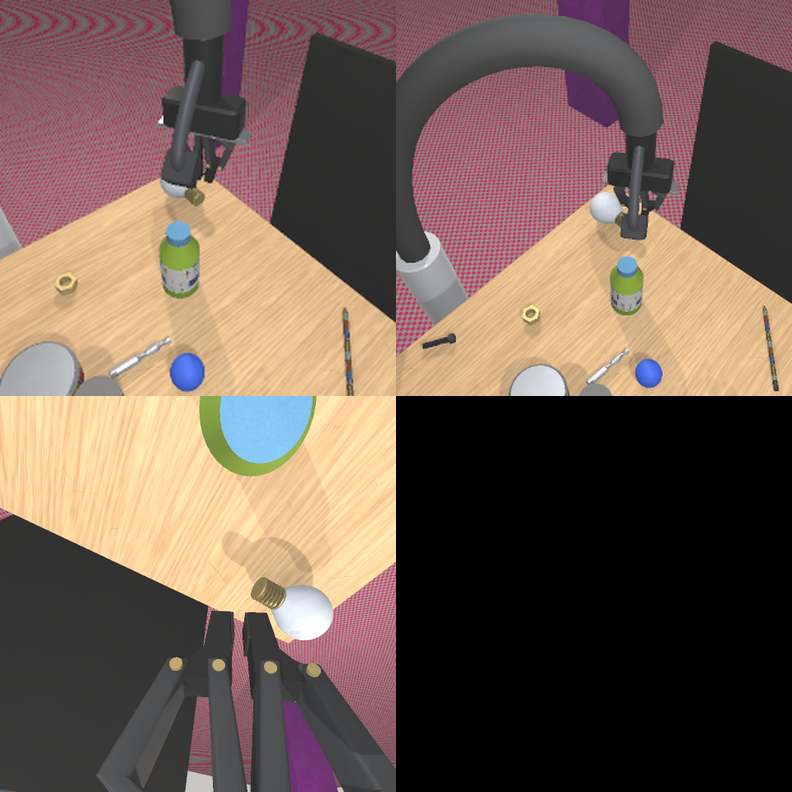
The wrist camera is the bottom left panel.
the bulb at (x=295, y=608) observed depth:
20.7 centimetres
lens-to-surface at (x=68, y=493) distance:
21.5 centimetres
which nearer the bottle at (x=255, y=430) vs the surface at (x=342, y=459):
The bottle at (x=255, y=430)
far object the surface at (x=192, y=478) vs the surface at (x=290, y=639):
The surface at (x=290, y=639)
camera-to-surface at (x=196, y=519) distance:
21.4 centimetres
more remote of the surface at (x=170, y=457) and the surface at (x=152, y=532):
The surface at (x=152, y=532)
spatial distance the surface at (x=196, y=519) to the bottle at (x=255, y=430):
14.1 centimetres
